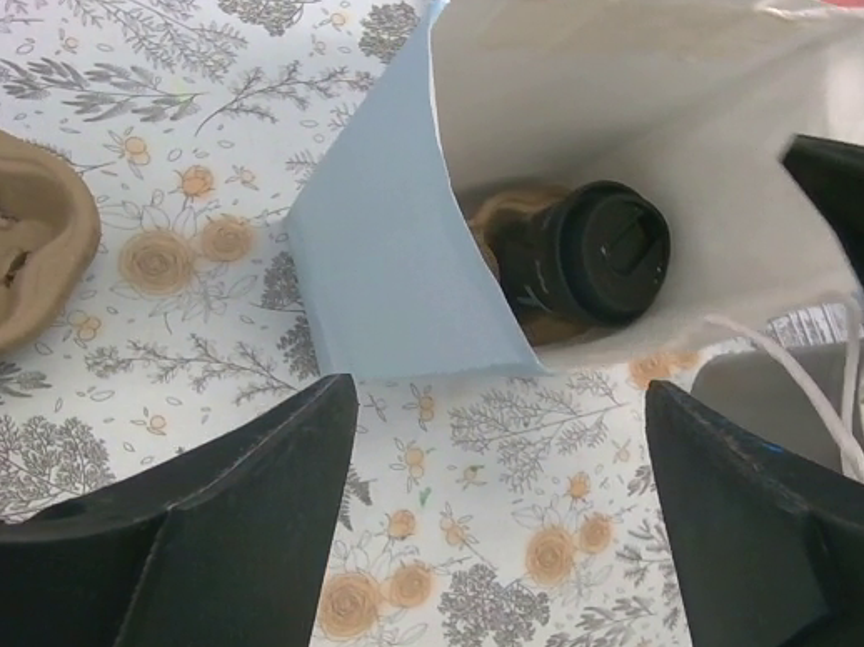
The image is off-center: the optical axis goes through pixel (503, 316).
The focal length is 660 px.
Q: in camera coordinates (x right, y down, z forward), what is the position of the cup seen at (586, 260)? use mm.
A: (46, -31, 367)
